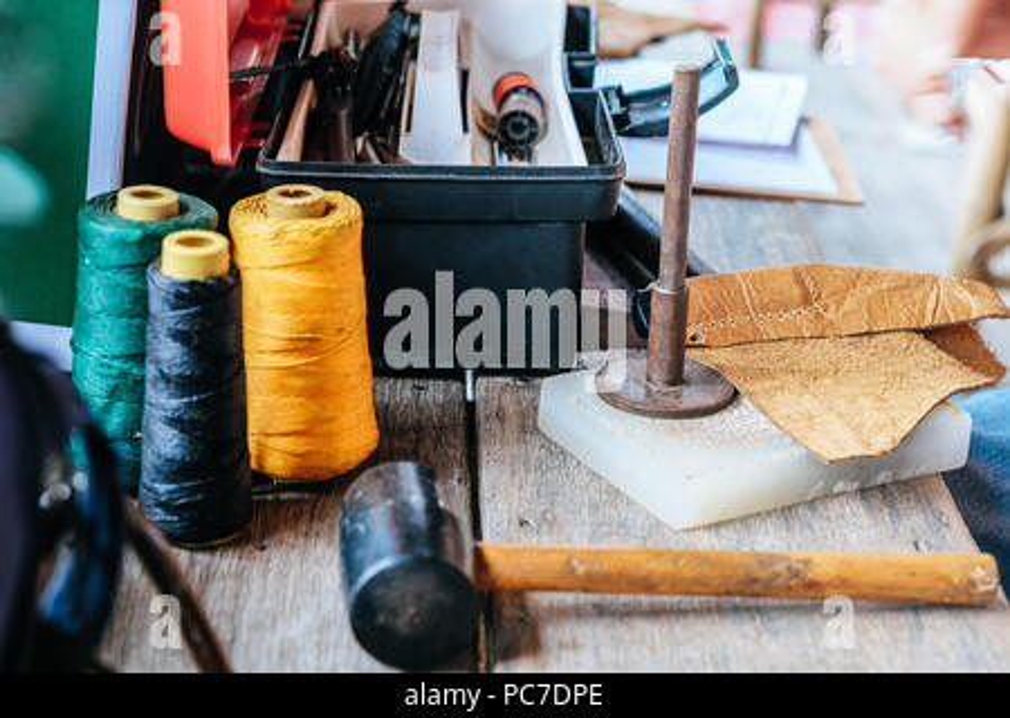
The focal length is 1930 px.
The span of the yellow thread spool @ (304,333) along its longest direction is 150 mm.
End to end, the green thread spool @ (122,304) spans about 149 mm.
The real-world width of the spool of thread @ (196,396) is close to 48 mm.
